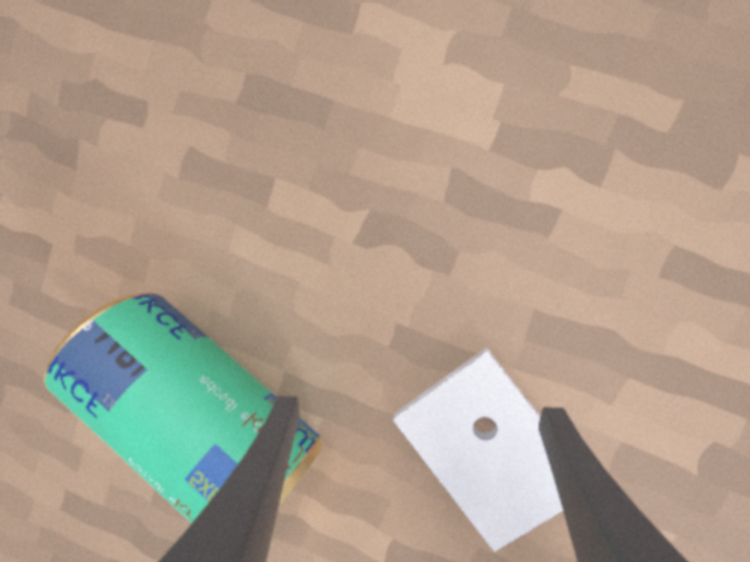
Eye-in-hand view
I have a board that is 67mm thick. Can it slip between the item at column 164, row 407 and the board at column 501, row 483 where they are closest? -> no
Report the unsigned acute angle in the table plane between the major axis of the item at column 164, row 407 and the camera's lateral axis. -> approximately 39 degrees
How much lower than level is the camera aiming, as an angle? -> approximately 78 degrees
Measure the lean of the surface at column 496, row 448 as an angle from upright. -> approximately 89 degrees
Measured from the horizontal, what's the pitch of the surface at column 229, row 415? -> approximately 55 degrees
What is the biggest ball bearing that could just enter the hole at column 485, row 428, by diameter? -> approximately 12mm
